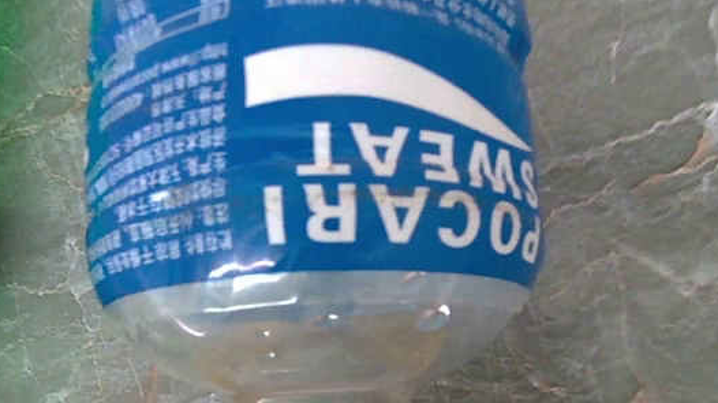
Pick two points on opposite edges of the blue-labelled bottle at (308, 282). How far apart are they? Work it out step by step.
Actual size ≈ 5.9 cm
Endpoints: (94, 282), (533, 282)
Size in pixels = 533 − 94 = 439 px
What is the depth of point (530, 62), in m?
0.114
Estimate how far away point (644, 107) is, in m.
0.106
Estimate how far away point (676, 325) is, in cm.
9.8
